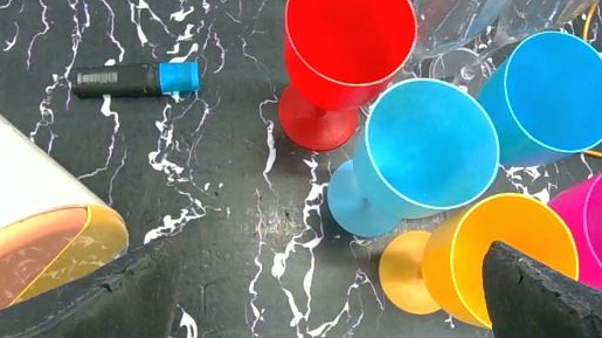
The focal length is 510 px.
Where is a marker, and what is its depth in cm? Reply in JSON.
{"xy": [170, 78], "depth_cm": 43.5}
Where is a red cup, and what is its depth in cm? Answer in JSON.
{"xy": [348, 6], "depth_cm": 34.7}
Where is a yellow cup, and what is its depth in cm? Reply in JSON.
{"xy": [431, 263], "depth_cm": 31.8}
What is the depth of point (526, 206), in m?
0.314
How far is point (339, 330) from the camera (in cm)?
43.3
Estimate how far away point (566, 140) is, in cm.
36.3
